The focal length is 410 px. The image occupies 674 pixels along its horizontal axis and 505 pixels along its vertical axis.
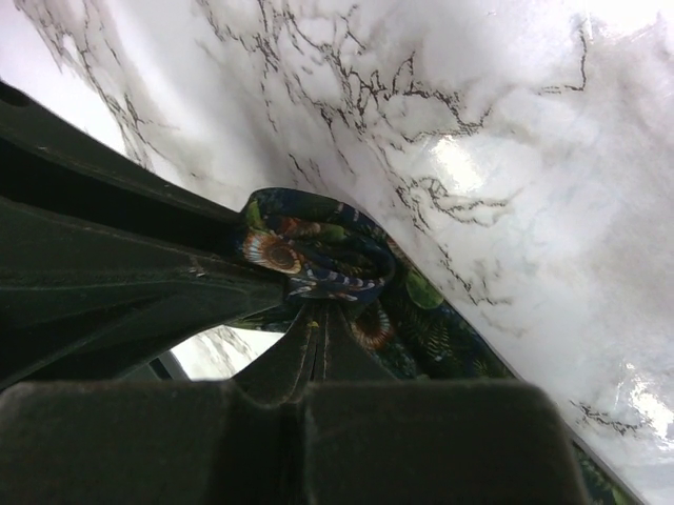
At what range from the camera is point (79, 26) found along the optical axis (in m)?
0.203

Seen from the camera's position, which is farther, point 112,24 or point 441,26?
point 112,24

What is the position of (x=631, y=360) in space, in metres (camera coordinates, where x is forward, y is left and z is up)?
(0.118, -0.084, -0.031)

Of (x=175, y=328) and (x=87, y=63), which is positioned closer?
(x=175, y=328)

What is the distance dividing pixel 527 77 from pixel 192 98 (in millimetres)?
134

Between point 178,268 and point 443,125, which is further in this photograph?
point 443,125

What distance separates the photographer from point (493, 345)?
140mm

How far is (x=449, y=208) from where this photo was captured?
0.133m

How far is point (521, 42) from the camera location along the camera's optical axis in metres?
0.107

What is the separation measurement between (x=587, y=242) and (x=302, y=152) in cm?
9.9

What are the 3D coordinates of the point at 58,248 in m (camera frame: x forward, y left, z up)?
(0.077, 0.053, 0.001)

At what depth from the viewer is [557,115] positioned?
0.355 ft

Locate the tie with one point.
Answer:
(317, 253)

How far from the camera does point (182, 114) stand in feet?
0.602

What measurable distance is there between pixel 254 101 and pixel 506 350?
0.130m

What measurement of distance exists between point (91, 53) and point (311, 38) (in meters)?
0.136

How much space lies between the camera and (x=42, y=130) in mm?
87

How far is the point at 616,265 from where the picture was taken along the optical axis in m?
0.113
